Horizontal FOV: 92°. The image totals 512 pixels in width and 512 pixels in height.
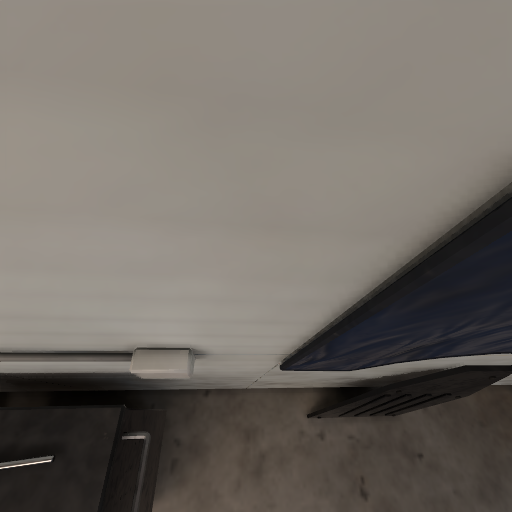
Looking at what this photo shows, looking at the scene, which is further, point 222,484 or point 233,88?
point 222,484

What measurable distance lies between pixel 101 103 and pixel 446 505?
227.0 cm

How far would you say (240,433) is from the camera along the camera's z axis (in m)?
1.438

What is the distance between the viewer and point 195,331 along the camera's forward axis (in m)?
0.427

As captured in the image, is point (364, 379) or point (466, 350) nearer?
point (466, 350)

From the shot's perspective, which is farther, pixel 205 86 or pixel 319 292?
pixel 319 292

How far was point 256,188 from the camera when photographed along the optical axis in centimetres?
15.5

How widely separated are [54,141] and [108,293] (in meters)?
0.201

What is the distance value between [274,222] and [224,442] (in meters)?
1.652

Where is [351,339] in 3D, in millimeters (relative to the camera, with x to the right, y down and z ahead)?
(159, 139, 409)

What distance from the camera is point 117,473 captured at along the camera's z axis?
2.292 feet

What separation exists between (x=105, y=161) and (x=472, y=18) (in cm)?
17.2

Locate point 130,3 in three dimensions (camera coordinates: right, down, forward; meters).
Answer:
(-0.043, -0.086, 0.084)

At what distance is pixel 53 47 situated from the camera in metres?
0.093

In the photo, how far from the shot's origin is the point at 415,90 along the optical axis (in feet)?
0.356

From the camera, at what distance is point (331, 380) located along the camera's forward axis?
48.68 inches

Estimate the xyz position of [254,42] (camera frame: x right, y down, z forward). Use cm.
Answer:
(-0.1, -8.1, 9.3)

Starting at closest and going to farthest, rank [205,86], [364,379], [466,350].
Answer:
1. [205,86]
2. [466,350]
3. [364,379]

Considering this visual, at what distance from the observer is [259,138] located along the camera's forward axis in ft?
0.414

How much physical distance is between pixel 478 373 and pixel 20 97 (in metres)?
1.285

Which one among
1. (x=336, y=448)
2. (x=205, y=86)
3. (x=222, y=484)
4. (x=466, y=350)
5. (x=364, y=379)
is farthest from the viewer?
(x=336, y=448)

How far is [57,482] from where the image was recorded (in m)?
0.601

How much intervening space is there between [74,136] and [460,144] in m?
0.201
